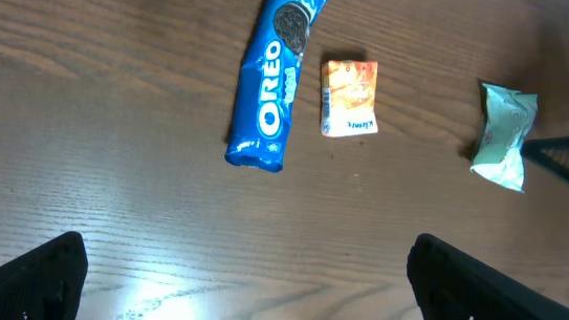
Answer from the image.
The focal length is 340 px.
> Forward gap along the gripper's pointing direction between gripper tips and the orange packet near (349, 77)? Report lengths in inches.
9.9 inches ahead.
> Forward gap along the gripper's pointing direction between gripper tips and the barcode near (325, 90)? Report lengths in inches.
9.9 inches ahead.
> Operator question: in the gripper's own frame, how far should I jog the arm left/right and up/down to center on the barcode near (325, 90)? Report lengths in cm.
It's 7.9 centimetres right and 4.0 centimetres down.
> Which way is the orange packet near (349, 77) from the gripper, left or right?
Right.
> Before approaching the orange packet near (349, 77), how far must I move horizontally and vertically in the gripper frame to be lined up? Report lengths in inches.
Go 4.0 inches right and 1.0 inches down.
